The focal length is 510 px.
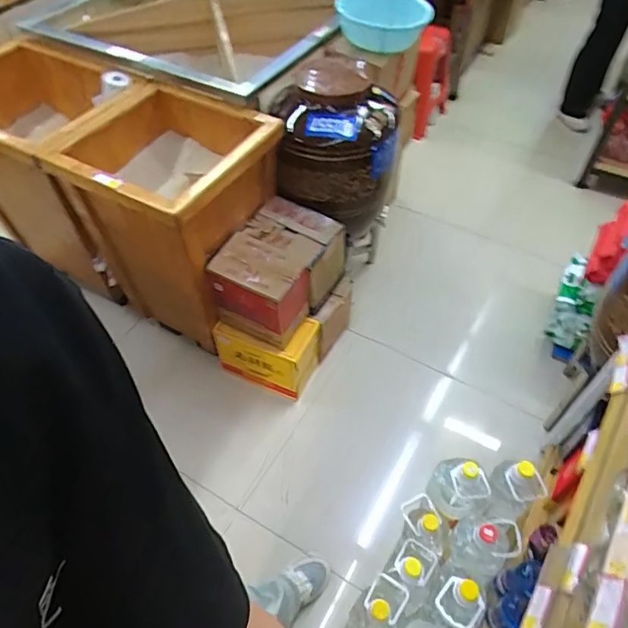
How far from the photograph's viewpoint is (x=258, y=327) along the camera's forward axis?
1621 mm

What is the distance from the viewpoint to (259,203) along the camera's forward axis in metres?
1.54

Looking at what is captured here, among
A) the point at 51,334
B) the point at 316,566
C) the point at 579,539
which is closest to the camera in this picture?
the point at 51,334

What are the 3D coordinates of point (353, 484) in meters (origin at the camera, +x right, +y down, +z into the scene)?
(0.147, 0.630, 1.870)

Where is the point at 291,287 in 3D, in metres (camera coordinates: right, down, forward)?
(-0.064, -0.077, 1.452)

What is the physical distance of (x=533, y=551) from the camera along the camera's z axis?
4.315ft

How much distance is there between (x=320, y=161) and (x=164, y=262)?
0.56 meters

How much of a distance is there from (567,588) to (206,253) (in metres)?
1.13

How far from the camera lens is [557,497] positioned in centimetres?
142.0

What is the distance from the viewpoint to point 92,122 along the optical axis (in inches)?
62.54

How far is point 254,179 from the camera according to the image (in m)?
1.45

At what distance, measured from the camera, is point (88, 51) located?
1.65 meters

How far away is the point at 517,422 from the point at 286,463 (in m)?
0.89

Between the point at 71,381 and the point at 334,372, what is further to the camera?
the point at 334,372

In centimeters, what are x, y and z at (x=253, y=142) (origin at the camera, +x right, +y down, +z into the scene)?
(-16.7, -47.7, 140.4)

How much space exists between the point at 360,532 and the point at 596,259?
1.39 m

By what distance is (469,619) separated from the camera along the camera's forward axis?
119.4cm

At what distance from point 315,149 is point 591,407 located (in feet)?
3.79

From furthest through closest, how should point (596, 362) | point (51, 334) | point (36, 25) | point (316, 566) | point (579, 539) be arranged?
1. point (36, 25)
2. point (596, 362)
3. point (316, 566)
4. point (579, 539)
5. point (51, 334)

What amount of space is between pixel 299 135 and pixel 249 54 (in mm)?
609

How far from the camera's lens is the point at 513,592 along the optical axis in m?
1.24

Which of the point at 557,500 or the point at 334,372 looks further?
the point at 334,372

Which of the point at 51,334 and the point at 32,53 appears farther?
the point at 32,53
